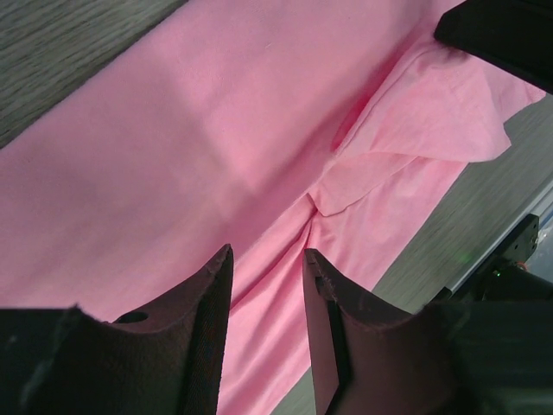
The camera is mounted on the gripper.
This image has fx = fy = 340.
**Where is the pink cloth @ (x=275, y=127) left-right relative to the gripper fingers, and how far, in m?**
right 0.003 m

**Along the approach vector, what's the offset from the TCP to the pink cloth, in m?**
0.062 m

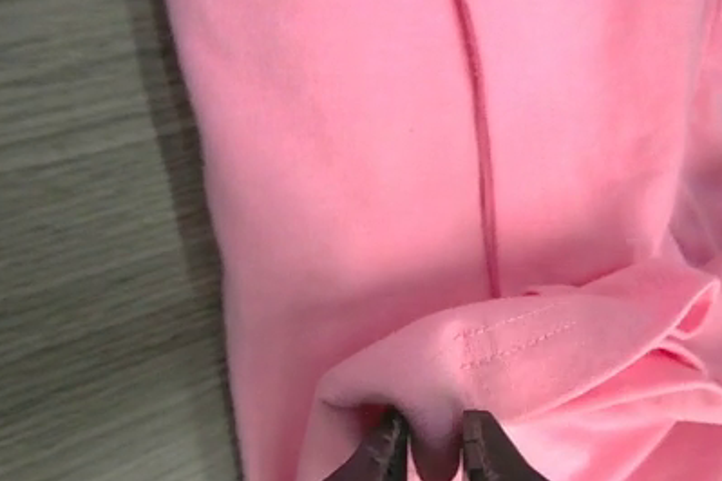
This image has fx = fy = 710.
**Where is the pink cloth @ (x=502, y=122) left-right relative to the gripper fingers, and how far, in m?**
right 0.015 m

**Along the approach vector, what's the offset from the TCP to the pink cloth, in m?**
0.065 m

